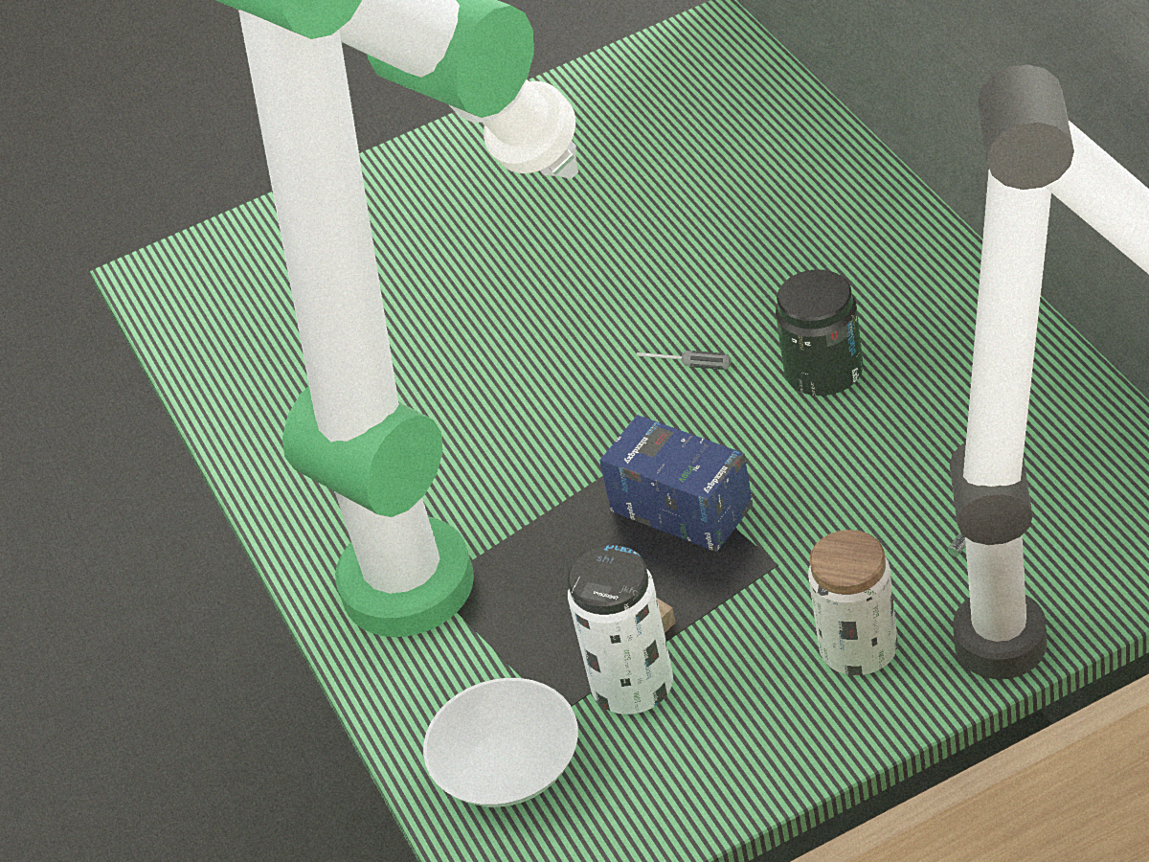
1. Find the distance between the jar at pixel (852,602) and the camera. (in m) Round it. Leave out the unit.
2.1
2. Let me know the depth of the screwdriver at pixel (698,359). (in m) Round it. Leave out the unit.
2.5
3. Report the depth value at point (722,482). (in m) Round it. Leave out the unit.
2.3
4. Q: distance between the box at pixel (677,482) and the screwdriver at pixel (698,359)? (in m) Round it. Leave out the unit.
0.2
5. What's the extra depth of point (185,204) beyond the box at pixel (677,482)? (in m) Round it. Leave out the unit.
1.7
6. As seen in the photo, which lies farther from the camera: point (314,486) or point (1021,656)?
point (314,486)
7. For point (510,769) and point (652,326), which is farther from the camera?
point (652,326)
